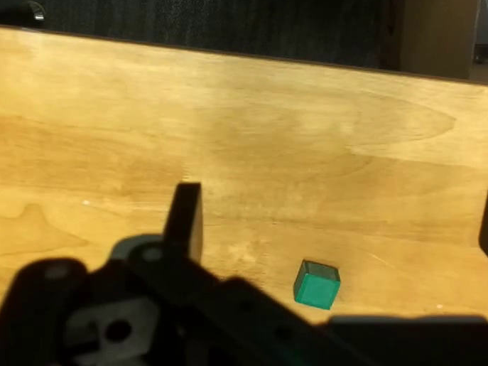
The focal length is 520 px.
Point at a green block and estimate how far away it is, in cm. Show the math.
Position in the image: (317, 283)
Edges: (311, 306), (322, 264)
Span in the image = sqrt((322 - 311)^2 + (306 - 264)^2) = 43 px
Real span: about 3.9 cm
Depth = focal length * real span / span in the image = 520 * 3.9 / 43 = 47.2 cm
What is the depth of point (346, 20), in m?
1.162
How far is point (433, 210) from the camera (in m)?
0.477
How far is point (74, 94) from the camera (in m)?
0.447
